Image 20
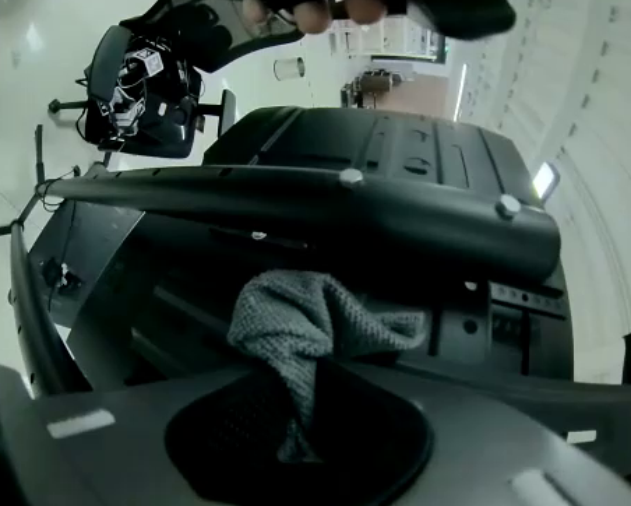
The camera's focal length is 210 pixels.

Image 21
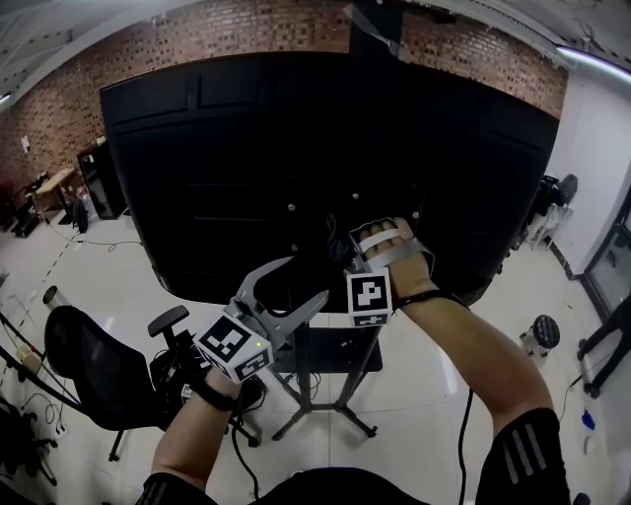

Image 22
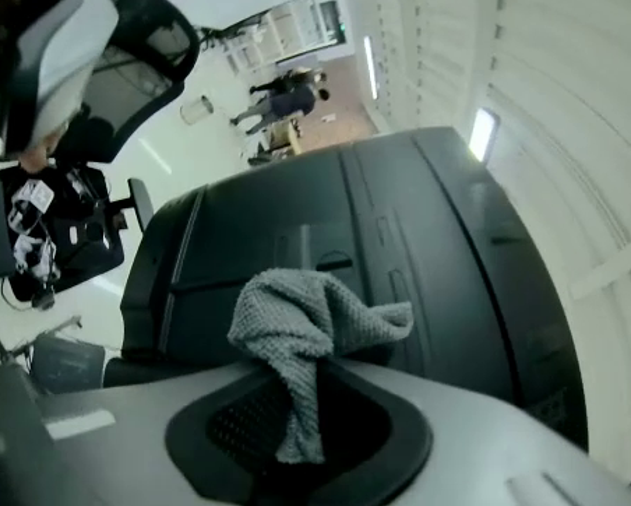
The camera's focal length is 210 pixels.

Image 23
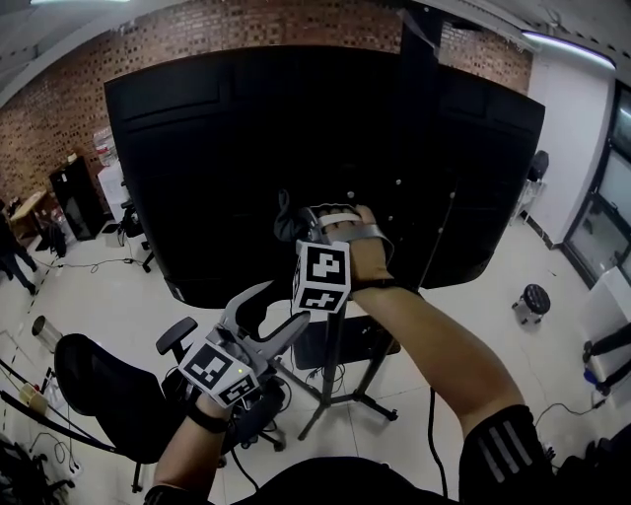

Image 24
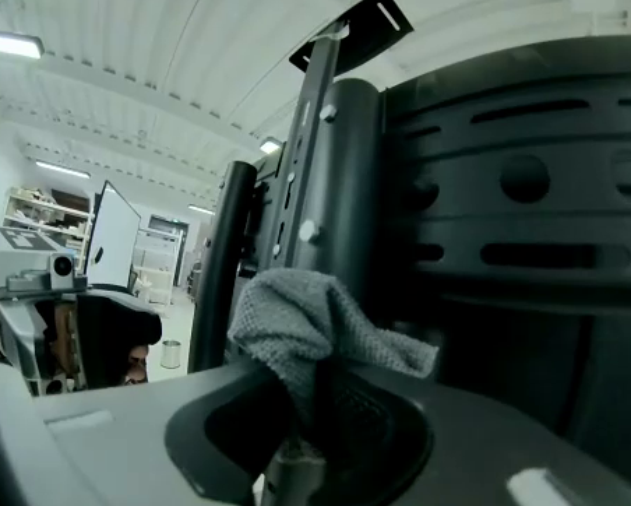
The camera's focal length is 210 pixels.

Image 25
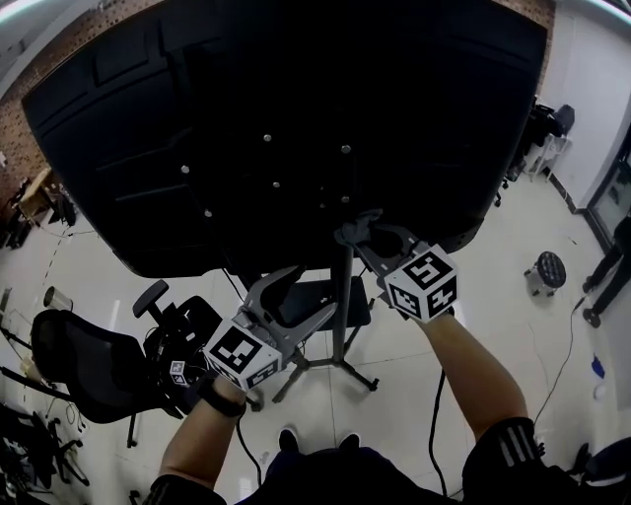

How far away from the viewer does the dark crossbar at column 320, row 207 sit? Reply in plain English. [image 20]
The dark crossbar at column 320, row 207 has a depth from the camera of 12.7 centimeters.

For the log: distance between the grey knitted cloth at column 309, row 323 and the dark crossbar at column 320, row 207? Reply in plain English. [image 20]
Going straight from the grey knitted cloth at column 309, row 323 to the dark crossbar at column 320, row 207 covers 6.9 centimeters.

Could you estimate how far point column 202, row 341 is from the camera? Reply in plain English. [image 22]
Point column 202, row 341 appears at a camera distance of 26.1 centimeters.

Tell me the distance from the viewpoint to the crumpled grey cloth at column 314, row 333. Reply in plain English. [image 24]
The crumpled grey cloth at column 314, row 333 lies at roughly 9.3 centimeters from the camera.

